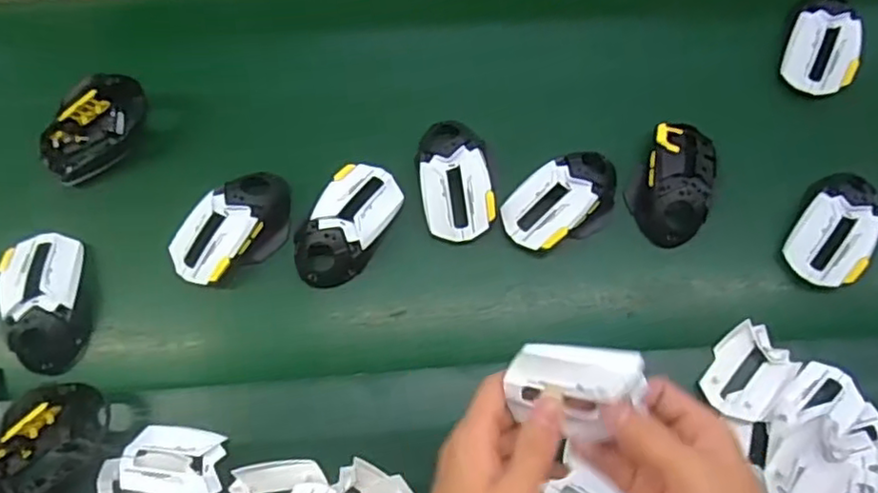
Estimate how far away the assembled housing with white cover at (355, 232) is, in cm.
59.1
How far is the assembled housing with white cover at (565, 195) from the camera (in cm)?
60.3
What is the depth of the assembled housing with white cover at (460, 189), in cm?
60.5
